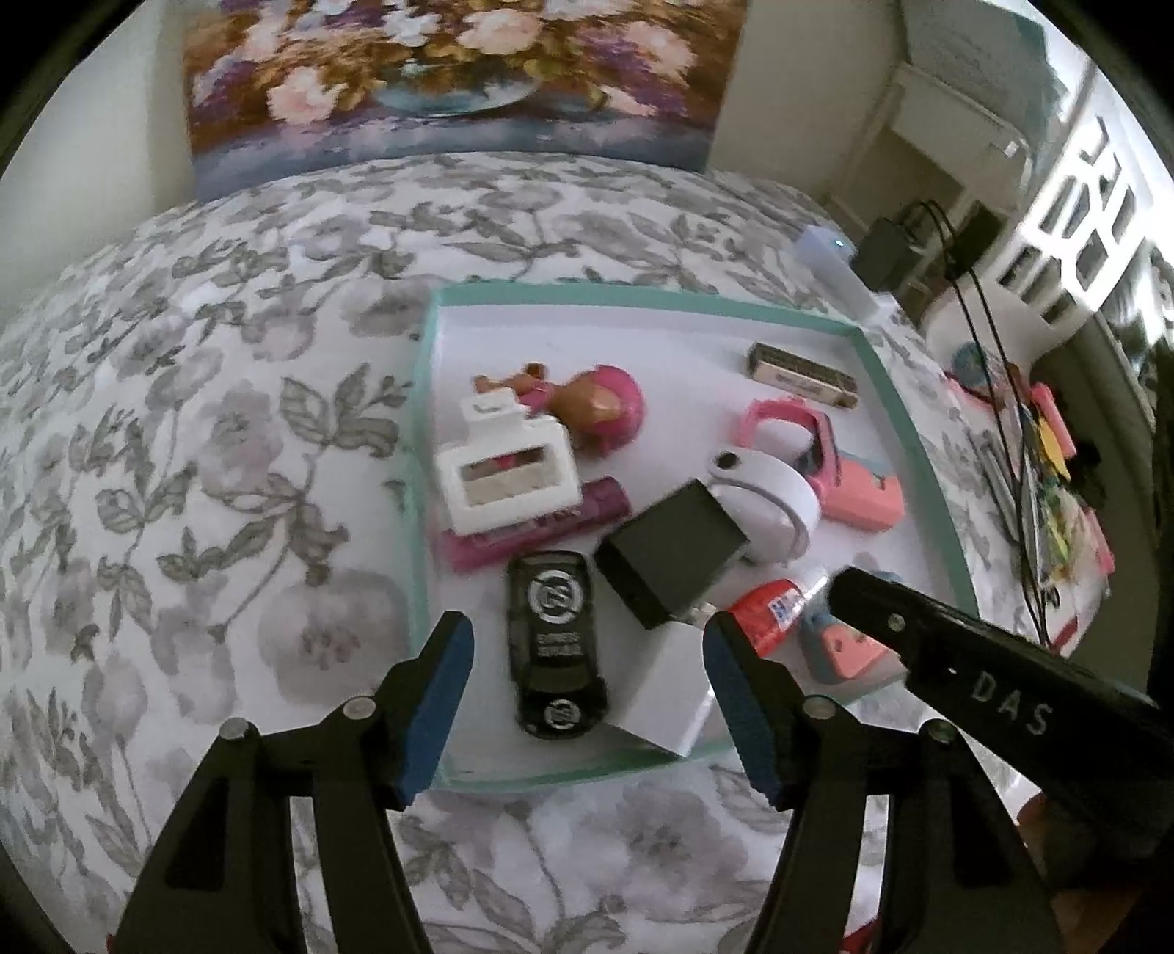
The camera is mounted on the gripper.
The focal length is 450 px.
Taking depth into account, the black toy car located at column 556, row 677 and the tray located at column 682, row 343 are 209 mm apart.
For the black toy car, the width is 31 mm.
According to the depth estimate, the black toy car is 150 mm from the camera.
